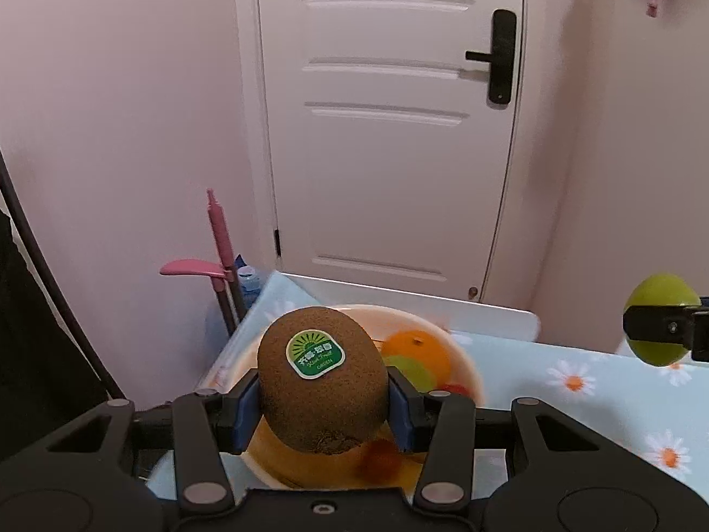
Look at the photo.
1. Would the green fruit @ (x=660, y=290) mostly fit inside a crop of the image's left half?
No
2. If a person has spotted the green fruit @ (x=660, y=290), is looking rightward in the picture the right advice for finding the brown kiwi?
No
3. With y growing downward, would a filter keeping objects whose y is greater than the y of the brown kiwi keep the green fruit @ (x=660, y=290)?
No
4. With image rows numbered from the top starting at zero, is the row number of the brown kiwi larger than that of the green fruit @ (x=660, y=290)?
Yes
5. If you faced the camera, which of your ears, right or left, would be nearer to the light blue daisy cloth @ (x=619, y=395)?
Left
